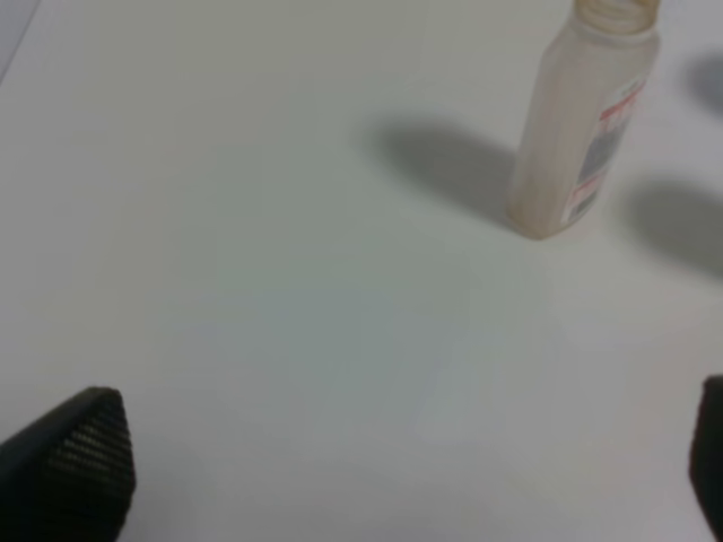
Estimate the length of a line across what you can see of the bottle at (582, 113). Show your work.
True span ~ 5.5 cm
Edge pixels: (534, 93), (625, 132)
Apparent span = sqrt((625 - 534)**2 + (132 - 93)**2) = 99 px
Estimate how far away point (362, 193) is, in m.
0.44
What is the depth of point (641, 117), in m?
0.49
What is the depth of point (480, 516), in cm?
30.7
